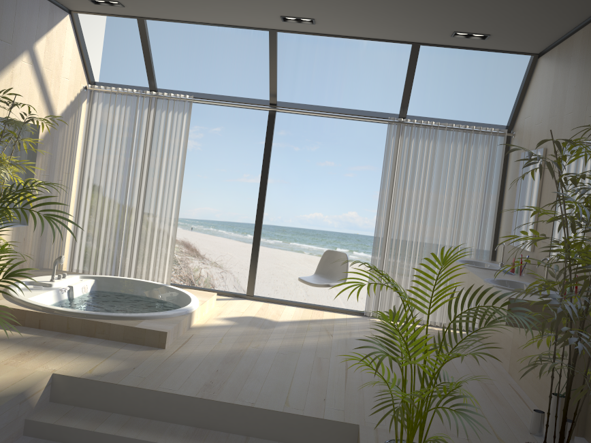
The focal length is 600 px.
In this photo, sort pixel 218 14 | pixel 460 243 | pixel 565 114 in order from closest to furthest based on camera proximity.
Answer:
1. pixel 565 114
2. pixel 218 14
3. pixel 460 243

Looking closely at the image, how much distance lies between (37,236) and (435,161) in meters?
4.08

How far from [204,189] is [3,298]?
38.6 feet

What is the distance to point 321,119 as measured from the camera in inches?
652

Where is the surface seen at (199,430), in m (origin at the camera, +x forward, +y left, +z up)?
(3.53, 0.55, -1.20)

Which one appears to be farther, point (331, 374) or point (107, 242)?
point (107, 242)

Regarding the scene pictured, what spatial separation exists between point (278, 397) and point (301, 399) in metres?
0.14

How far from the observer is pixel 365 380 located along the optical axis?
4294 millimetres

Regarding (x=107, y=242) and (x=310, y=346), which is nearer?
(x=310, y=346)

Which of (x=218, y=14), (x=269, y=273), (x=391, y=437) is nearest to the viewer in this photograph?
(x=391, y=437)

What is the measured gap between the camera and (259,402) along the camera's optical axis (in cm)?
361

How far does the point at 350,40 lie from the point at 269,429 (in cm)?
1437

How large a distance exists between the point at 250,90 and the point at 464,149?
435 inches

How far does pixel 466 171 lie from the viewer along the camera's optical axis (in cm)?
618

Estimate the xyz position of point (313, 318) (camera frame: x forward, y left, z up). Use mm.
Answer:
(6048, -177, -954)

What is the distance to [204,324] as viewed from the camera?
207 inches

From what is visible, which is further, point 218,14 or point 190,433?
point 218,14

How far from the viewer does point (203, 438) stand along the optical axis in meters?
3.43

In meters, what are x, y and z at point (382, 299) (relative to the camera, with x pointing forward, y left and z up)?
(6.32, -0.90, -0.80)

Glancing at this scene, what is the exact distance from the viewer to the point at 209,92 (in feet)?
53.1

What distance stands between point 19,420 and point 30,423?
78 millimetres

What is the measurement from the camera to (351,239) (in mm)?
16656

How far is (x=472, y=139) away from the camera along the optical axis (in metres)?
6.12
